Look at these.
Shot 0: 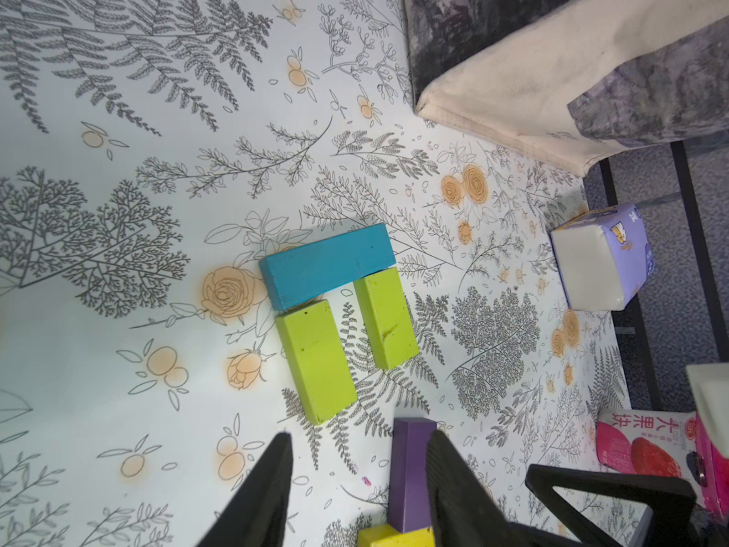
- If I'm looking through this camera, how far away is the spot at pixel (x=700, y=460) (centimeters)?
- Approximately 30.6 cm
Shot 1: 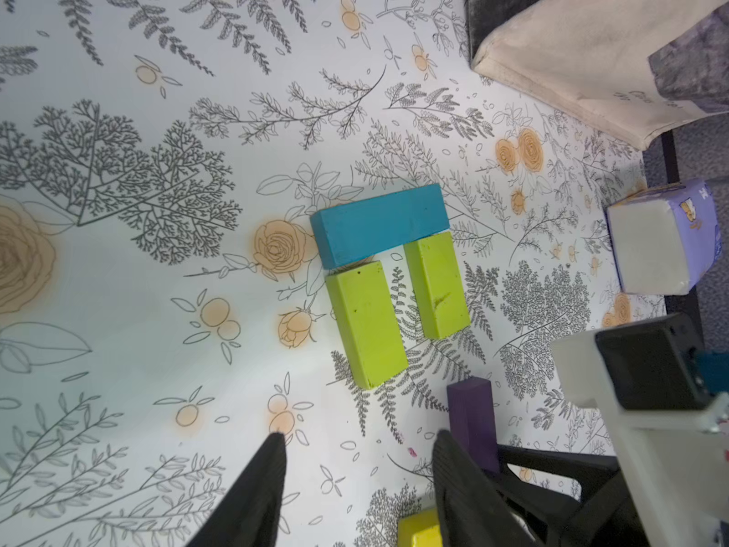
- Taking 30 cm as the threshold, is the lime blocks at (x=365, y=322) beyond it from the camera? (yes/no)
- No
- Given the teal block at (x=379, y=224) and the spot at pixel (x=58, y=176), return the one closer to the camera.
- The spot at pixel (x=58, y=176)
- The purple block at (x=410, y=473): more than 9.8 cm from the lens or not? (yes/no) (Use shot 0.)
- Yes
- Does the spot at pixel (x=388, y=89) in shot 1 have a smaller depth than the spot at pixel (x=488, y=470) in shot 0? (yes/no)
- Yes
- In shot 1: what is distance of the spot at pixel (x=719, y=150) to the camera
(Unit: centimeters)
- Approximately 43.8 cm
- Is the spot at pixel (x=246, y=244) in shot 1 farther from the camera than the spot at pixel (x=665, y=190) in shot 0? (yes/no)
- No
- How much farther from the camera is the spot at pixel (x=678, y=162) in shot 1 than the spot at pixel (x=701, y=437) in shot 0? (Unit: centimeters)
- 16.3 cm
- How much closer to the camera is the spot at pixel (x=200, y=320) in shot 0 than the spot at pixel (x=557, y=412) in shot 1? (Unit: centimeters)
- 12.4 cm
